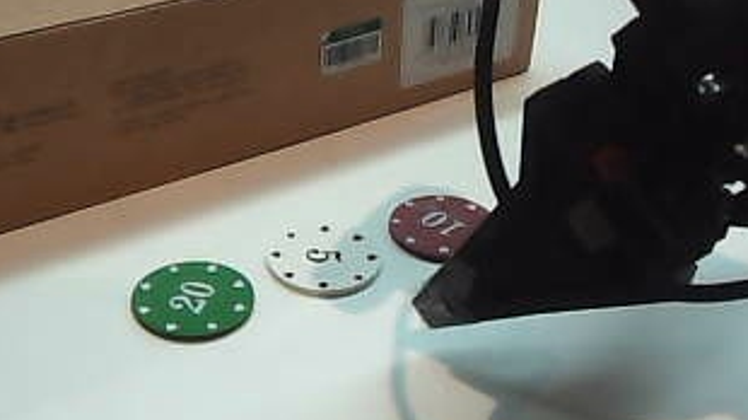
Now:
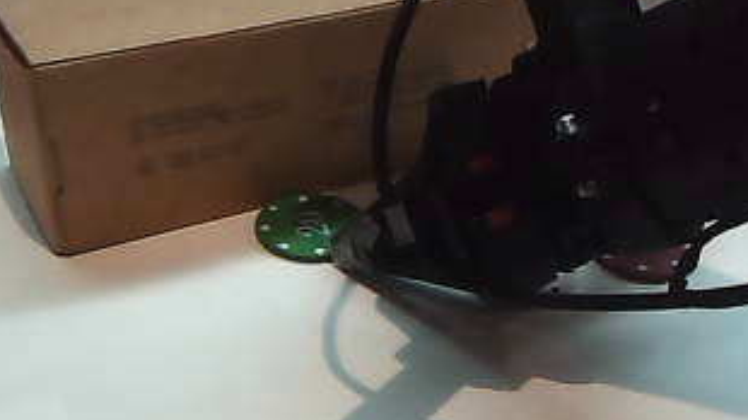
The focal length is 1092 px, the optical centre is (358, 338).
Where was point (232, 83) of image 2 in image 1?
[14, 89]
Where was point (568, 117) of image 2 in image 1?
moved
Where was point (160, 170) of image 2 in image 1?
out of view
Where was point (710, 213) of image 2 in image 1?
moved
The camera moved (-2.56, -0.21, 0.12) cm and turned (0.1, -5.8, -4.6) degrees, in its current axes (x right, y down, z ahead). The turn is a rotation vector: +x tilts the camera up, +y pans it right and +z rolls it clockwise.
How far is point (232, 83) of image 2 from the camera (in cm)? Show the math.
In image 1: (14, 89)
Lens distortion: small
Corrected for the turn = (14, 89) rotated by (-0.1, 5.8, 4.6) degrees = (152, 75)
Shift in x = 152 − 232 = -80 px
Pixels from centre = 152 − 358 = -206 px
Depth = (focal length × move right − pixels from centre × move ahead) ÷ shift = (1092 × (-2.56) − (-206) × 0.12) ÷ (-80) = (-2795.52 − (-24.72)) ÷ (-80) = -2770.8 ÷ (-80) = 34.6 cm
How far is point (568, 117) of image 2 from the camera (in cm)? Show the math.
In image 1: it moved, so can't triangulate
Depth ≈ 27.1 cm
